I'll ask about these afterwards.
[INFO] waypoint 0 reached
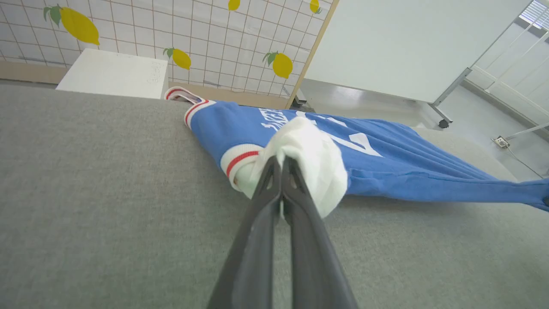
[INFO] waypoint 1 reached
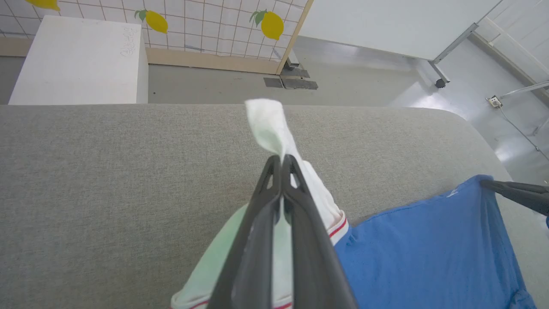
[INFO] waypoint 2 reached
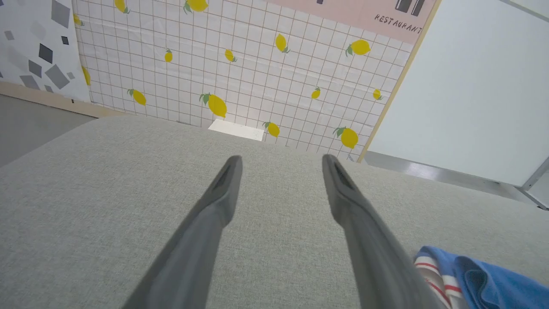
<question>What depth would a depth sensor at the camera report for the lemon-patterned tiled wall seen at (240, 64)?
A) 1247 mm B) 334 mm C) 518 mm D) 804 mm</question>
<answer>D) 804 mm</answer>
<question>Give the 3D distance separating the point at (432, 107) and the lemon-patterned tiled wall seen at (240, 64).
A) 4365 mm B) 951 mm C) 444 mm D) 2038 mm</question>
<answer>B) 951 mm</answer>
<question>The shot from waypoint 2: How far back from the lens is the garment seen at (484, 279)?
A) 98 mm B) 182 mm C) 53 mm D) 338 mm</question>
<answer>B) 182 mm</answer>
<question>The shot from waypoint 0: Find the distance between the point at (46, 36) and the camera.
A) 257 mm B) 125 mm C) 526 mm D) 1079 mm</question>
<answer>C) 526 mm</answer>
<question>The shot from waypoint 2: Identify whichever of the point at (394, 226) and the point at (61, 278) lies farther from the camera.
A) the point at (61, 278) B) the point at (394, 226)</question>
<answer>B) the point at (394, 226)</answer>
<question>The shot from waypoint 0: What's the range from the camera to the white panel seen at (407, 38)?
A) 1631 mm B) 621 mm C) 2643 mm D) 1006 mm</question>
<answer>D) 1006 mm</answer>
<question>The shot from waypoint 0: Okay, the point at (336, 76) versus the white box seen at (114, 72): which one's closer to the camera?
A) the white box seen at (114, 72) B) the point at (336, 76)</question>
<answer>A) the white box seen at (114, 72)</answer>
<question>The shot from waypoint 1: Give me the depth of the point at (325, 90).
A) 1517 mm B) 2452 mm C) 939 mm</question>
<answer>C) 939 mm</answer>
